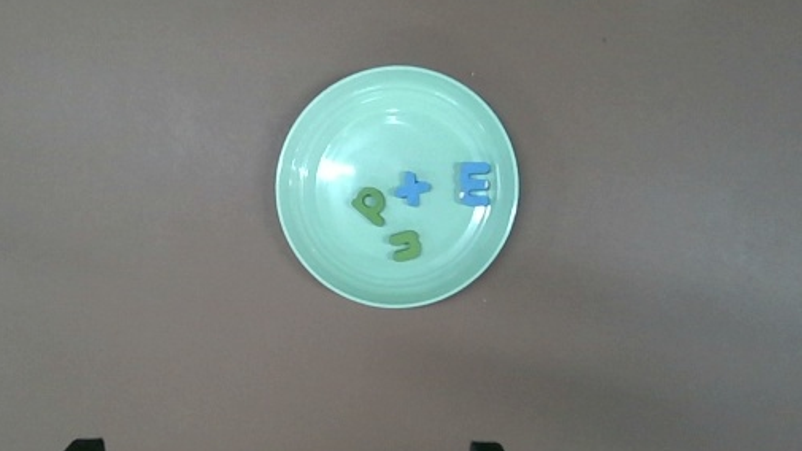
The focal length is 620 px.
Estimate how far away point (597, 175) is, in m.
0.516
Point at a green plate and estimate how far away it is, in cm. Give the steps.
Position in the image: (389, 124)
Endpoints: (277, 187), (518, 187)
Size in the image = 518 - 277 = 241 px
Actual size ≈ 19.9 cm
Distance = focal length × actual size / size in the image = 620 × 19.9 / 241 = 51.2 cm
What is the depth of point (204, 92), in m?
0.546
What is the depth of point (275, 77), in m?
0.539
